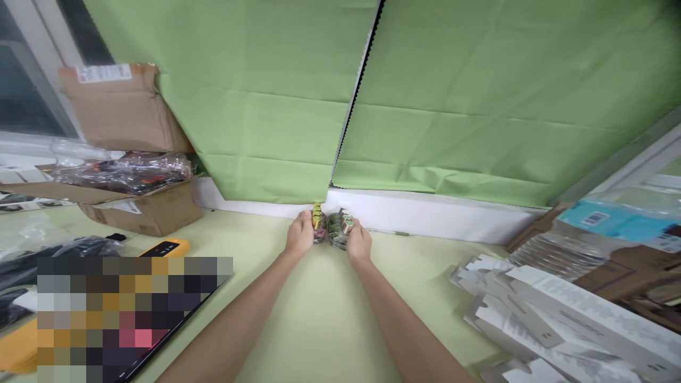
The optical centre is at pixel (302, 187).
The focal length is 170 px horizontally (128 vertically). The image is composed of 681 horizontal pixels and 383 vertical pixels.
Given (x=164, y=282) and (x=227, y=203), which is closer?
(x=164, y=282)

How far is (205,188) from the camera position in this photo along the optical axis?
1.644 feet

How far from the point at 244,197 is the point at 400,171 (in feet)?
1.580

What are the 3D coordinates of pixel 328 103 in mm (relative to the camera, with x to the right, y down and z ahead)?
(57, -248, 369)

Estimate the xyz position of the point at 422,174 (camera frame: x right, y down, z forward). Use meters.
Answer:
(0.370, -0.057, 0.515)

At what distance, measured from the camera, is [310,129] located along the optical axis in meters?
0.395

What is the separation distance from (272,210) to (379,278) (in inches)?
12.87

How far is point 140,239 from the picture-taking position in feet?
1.260

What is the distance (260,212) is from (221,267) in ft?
0.694

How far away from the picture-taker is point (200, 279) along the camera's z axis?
325 mm

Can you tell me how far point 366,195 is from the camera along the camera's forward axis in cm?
45.4

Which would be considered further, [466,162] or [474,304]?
[466,162]

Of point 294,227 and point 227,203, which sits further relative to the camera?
point 227,203

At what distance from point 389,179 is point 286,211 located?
350mm

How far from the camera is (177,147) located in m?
0.385

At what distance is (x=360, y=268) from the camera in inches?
12.48

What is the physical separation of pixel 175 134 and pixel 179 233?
12.19 inches

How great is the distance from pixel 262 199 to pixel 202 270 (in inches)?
9.58

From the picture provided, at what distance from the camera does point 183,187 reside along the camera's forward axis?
1.324ft

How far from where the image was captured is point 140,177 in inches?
15.94

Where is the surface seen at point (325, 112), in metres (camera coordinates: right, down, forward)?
(0.052, -0.226, 0.379)
